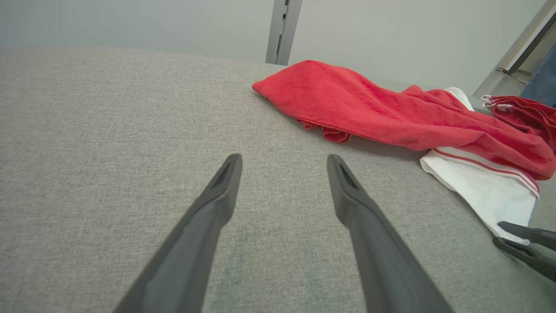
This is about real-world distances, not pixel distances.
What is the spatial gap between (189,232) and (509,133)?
1.207ft

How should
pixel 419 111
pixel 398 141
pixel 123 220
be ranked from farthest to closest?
pixel 419 111
pixel 398 141
pixel 123 220

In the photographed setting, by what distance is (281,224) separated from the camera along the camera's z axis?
6.18 inches

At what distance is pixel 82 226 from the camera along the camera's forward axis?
127mm

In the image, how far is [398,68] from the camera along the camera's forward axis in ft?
2.666

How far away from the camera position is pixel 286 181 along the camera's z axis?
18.4 centimetres

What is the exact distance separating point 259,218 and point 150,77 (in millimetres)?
232

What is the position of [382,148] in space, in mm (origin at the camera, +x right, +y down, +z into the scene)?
(118, 2, 243)

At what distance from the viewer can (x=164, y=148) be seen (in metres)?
0.184

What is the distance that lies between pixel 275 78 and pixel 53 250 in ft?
0.778

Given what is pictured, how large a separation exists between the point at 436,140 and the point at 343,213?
0.205 metres

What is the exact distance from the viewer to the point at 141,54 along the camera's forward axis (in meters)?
0.314

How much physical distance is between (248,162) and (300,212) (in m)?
0.063

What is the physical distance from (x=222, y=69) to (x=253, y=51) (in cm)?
37.3

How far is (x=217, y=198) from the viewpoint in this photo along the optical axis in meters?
0.077

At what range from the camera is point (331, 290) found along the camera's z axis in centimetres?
13.5

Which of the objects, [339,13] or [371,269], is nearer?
[371,269]

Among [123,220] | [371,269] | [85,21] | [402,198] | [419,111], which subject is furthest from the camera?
[85,21]

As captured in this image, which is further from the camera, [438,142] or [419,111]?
[419,111]

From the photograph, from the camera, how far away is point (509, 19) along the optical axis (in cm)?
77.5

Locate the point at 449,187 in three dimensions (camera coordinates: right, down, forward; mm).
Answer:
(180, 42, 219)

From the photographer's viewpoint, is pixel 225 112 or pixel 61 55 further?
pixel 61 55

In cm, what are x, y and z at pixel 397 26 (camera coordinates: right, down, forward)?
(39.5, -40.6, 69.9)
